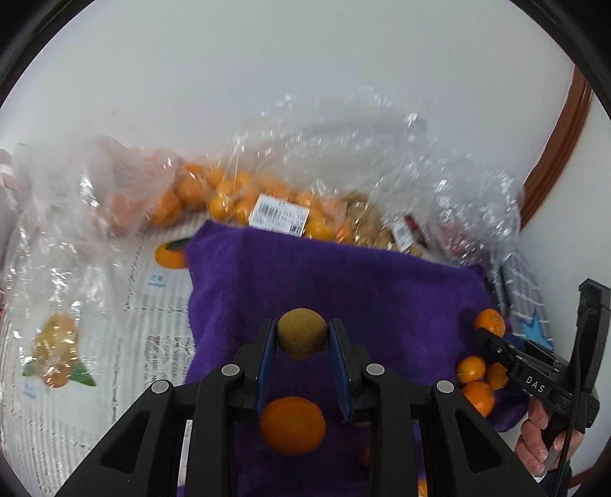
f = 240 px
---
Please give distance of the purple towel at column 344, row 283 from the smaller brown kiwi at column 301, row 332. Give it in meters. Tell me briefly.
It's about 0.125 metres.
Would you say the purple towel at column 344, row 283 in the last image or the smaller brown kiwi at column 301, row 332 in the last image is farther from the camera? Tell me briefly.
The purple towel, by depth.
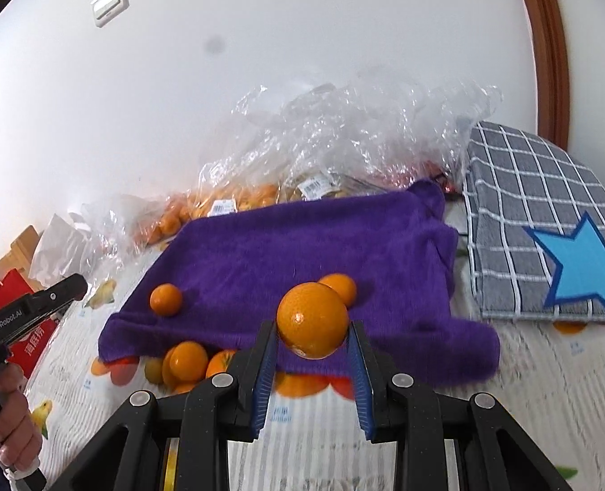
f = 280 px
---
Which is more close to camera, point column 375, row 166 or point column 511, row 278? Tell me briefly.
Looks like point column 511, row 278.
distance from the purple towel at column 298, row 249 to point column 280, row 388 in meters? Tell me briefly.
0.173 metres or so.
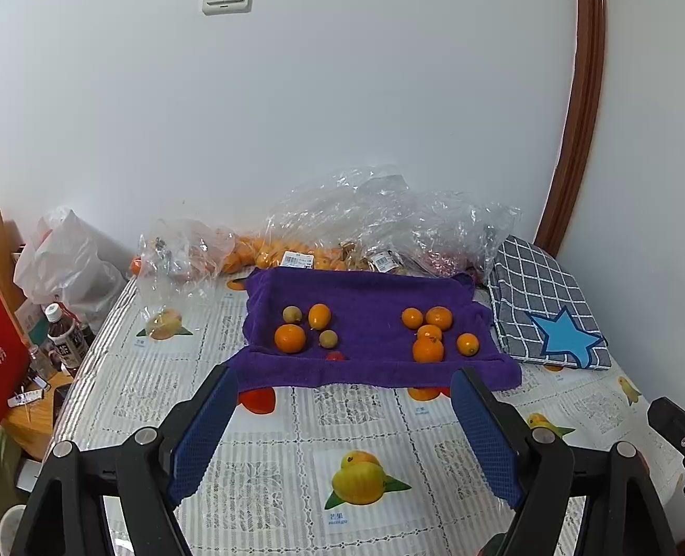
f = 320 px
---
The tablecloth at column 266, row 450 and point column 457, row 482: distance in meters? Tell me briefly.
Around 0.203 metres, point to point.
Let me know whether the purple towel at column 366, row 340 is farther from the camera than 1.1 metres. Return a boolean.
false
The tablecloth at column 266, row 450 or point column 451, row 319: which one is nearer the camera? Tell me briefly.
The tablecloth at column 266, row 450, it seems.
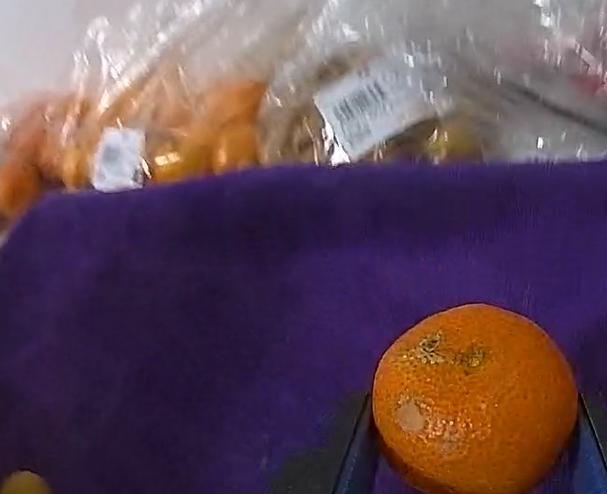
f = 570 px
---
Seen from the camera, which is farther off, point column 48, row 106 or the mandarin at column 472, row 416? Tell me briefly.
My answer is point column 48, row 106.
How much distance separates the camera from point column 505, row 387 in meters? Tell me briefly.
Roughly 0.098 metres from the viewpoint.
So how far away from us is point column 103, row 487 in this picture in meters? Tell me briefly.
It's roughly 0.196 metres from the lens.
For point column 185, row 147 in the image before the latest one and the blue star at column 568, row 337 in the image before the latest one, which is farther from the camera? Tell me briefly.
point column 185, row 147 in the image before the latest one
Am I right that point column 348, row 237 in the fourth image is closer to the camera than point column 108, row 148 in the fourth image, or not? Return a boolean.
true
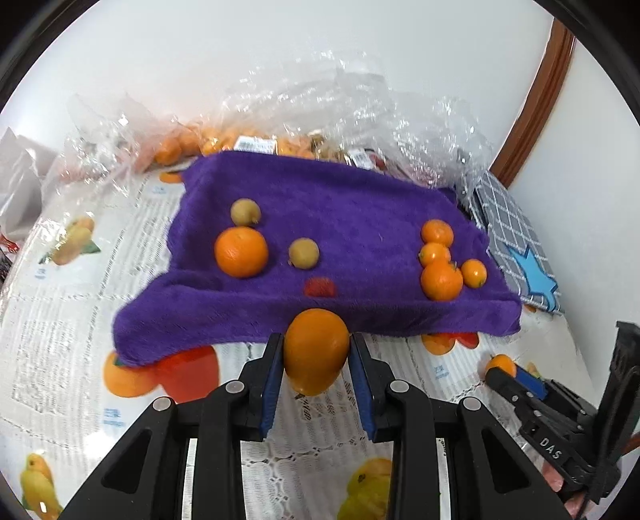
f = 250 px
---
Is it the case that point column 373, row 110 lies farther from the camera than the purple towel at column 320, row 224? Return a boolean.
true
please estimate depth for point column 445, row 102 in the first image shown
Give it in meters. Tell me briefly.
Somewhere near 0.253 metres.
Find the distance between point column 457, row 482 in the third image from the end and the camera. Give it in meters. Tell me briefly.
That's 0.271 metres.
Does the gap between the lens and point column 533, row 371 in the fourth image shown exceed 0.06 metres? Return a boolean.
true
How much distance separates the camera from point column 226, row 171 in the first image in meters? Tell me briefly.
The depth is 0.237 metres.
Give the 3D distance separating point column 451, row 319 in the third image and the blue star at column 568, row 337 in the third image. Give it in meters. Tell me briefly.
It comes to 0.232 metres.
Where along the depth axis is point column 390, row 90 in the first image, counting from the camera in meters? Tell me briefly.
Maybe 0.242 metres.
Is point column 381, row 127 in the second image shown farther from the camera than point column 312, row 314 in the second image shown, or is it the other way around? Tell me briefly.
Point column 381, row 127 in the second image shown is more distant.
